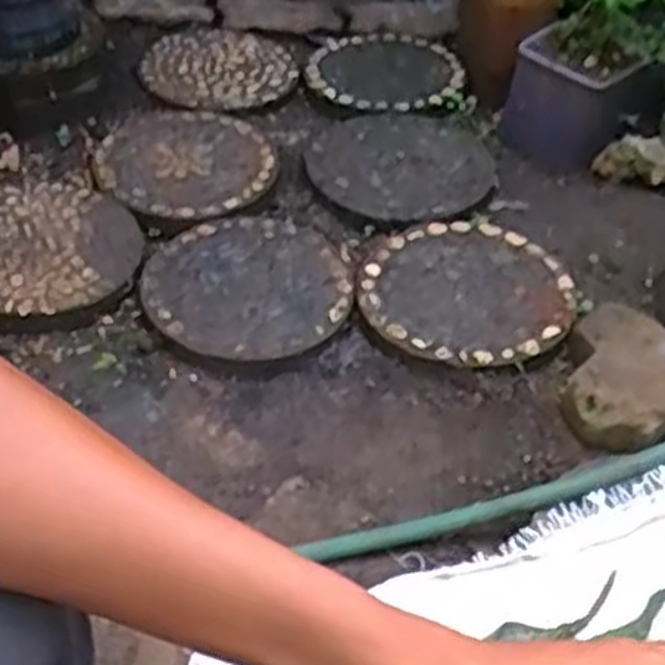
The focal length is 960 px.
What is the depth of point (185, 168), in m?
1.281
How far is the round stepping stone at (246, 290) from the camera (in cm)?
114.8
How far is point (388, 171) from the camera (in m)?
1.283
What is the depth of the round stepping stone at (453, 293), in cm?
113.7
